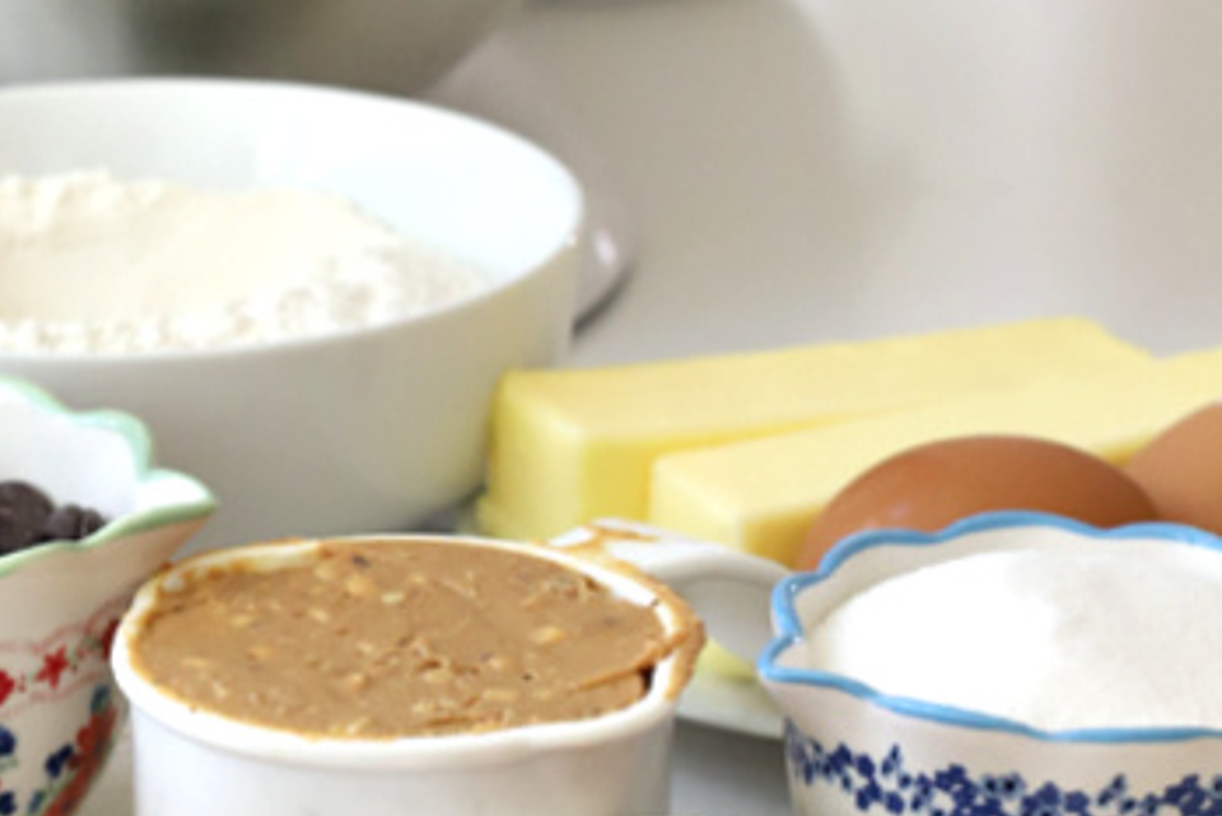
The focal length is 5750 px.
1. Under 140cm from the camera, the spot at [761, 492]? Answer yes or no.
yes
2. Check whether the spot at [842, 36] lies at a greater depth than the stick of butter @ [733, 400]. Answer yes or no.
yes
3. quick q: the white bowl of flour @ [169, 271] farther from cam than the spot at [481, 642]? Answer yes or no.
yes
4. Depth of the spot at [113, 8] from the viewer? Answer in a sentence.
The spot at [113, 8] lies at roughly 112.7cm from the camera.
5. How far do you reckon the stick of butter @ [733, 400] is from the white bowl of flour @ [169, 271]? Answer in a sentence.
Going straight from the stick of butter @ [733, 400] to the white bowl of flour @ [169, 271] covers 10.8cm.
6. I'm wondering how far the spot at [842, 36] is from the spot at [113, 8]. Answer in a sentence.
The straight-line distance between the spot at [113, 8] and the spot at [842, 36] is 24.9cm.
